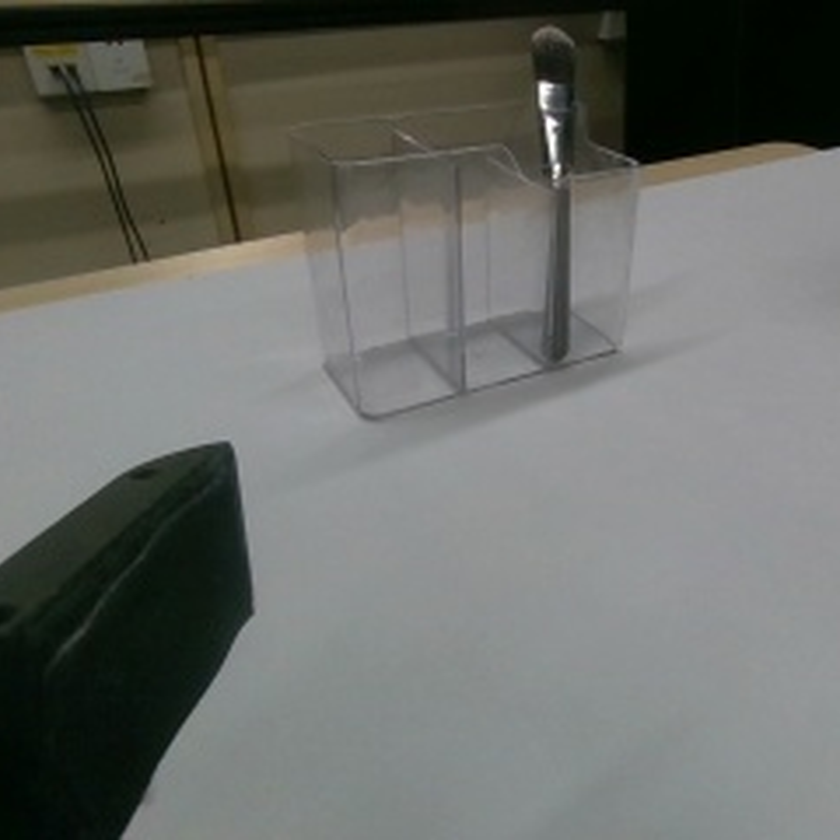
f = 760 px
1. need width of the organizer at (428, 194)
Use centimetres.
13.0cm.
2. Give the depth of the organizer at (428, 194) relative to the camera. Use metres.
0.263m.
